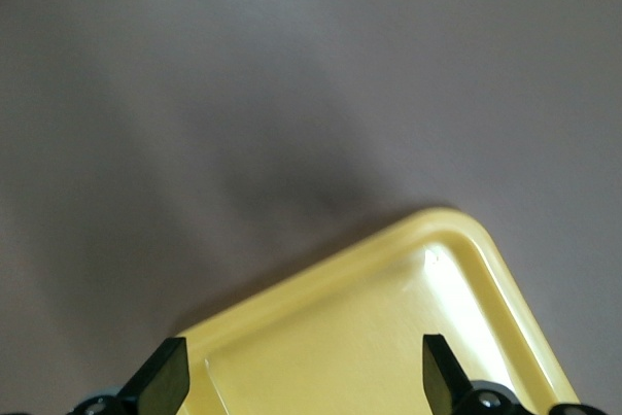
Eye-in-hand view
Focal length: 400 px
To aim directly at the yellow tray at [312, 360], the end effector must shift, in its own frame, down.
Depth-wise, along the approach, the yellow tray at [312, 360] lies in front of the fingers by 133 millimeters.
